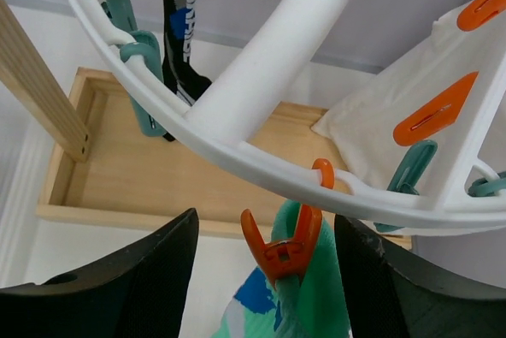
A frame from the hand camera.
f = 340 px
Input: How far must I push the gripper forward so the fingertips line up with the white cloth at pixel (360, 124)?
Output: Still 0.331 meters.
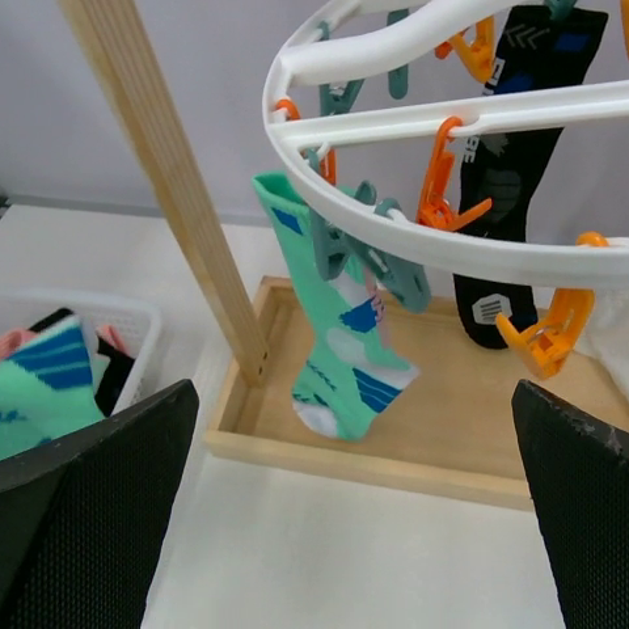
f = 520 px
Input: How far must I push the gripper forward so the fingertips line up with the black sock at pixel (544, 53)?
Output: Still 0.310 meters.
